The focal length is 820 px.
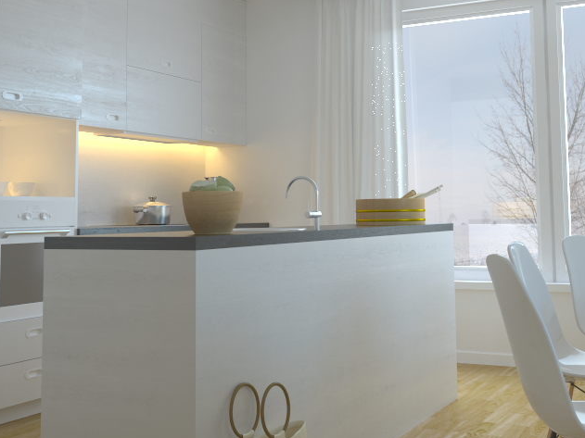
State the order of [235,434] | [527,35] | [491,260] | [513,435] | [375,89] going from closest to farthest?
[491,260]
[235,434]
[513,435]
[527,35]
[375,89]

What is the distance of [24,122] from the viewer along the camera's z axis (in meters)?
4.63

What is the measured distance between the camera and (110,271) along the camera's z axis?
2.60 meters

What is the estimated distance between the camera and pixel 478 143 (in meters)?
5.59

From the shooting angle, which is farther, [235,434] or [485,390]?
[485,390]

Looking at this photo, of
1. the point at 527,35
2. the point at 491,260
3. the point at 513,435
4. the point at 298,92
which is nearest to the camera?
the point at 491,260

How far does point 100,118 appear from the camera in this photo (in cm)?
498

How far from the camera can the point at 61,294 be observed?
270cm

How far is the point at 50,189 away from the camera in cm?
465

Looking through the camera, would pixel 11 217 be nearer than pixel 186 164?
Yes

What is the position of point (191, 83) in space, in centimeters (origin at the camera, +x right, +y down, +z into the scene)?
(-71, -96, 578)

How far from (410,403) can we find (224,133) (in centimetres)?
288

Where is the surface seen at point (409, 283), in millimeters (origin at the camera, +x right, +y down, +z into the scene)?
(558, 307, 3937)

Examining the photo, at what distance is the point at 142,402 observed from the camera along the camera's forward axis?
2.54 meters

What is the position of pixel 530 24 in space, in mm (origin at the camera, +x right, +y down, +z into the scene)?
(1611, -1312, 5383)

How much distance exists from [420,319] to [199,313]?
185 cm

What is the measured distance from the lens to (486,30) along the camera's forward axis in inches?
218

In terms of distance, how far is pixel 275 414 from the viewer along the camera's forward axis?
112 inches

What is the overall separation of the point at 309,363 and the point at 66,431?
86 cm

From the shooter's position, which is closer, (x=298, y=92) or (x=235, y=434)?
(x=235, y=434)

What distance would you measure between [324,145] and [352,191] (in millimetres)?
411

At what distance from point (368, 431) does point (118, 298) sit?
1.41 meters

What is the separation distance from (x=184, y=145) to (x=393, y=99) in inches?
66.8
